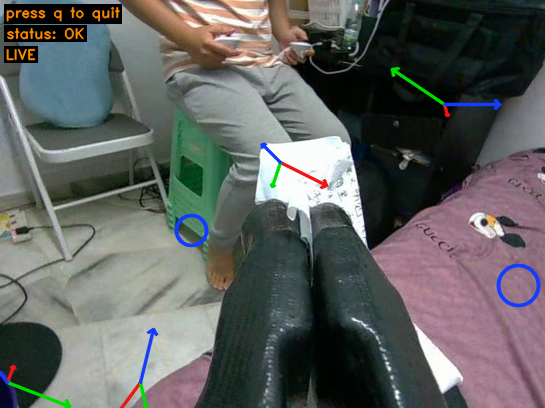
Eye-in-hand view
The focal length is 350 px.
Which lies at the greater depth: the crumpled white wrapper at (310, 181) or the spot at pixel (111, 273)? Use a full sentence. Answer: Of the crumpled white wrapper at (310, 181) and the spot at pixel (111, 273), the one sitting further away is the spot at pixel (111, 273).
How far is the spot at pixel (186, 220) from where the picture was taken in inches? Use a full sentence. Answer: The estimated depth of the spot at pixel (186, 220) from the camera is 49.0 in.
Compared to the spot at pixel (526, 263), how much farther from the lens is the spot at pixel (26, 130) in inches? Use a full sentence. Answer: Subtracting the depth of the spot at pixel (526, 263) from that of the spot at pixel (26, 130) gives 18.7 in.
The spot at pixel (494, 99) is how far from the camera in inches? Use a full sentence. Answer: Seen from the camera, the spot at pixel (494, 99) lies at a depth of 42.7 in.
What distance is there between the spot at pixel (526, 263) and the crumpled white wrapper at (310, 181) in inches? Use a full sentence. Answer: The spot at pixel (526, 263) and the crumpled white wrapper at (310, 181) are 29.0 in apart.
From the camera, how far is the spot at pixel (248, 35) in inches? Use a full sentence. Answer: The estimated depth of the spot at pixel (248, 35) from the camera is 36.8 in.
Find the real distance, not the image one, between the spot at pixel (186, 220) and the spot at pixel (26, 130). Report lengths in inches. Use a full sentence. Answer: The spot at pixel (186, 220) and the spot at pixel (26, 130) sit about 23.4 in from each other.
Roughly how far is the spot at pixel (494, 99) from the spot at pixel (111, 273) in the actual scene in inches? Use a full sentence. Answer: As the crow flies, the spot at pixel (494, 99) to the spot at pixel (111, 273) is 53.0 in.
